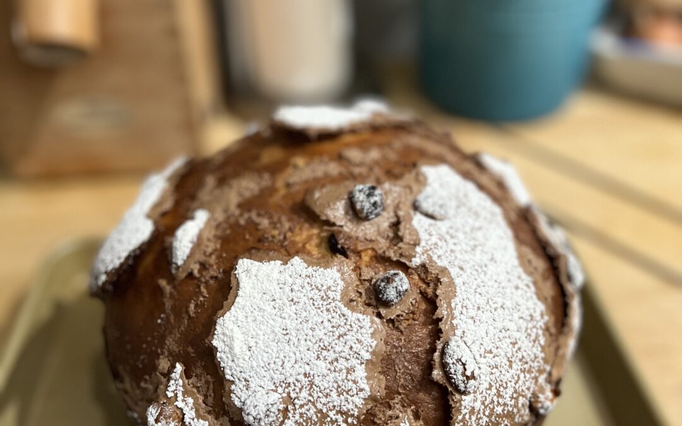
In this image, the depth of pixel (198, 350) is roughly 31 cm.
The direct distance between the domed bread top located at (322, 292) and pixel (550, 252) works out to 10 cm.
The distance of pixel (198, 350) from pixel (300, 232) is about 5 cm.
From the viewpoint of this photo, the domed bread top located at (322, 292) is 30 cm away.
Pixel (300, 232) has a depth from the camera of 32 cm.
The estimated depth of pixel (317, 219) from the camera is 32 cm.
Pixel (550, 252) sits 35 cm from the camera.
